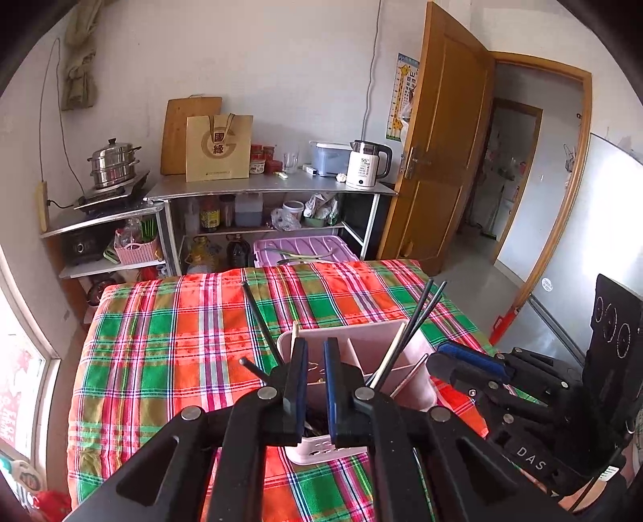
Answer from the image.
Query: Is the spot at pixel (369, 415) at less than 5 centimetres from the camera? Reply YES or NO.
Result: NO
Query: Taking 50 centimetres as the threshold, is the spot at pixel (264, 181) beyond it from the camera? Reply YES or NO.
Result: YES
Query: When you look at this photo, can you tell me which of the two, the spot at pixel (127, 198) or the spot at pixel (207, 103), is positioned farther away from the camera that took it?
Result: The spot at pixel (207, 103).
